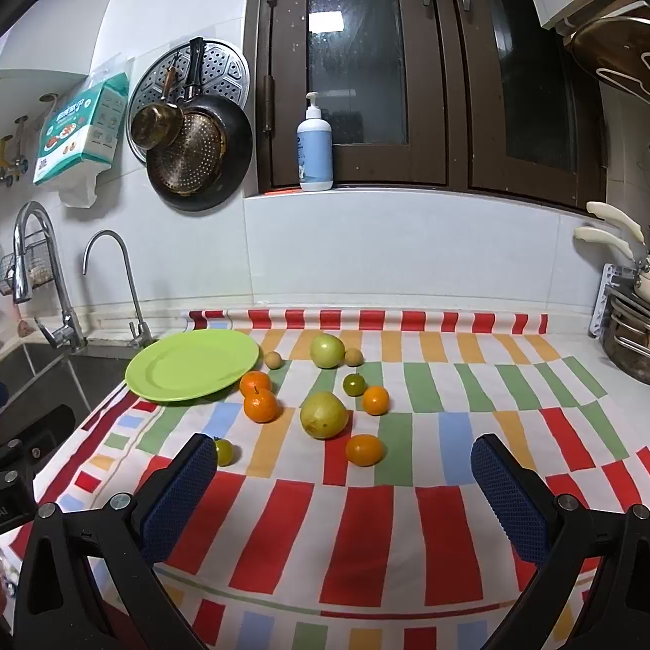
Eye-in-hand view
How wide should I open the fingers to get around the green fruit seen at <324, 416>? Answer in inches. approx. 2 in
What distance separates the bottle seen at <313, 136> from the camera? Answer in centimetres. approx. 43 cm
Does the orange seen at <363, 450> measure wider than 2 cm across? yes
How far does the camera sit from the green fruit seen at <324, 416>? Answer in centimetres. approx. 30 cm
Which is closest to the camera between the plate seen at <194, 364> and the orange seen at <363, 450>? the orange
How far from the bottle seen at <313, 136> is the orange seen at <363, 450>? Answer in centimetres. approx. 47 cm
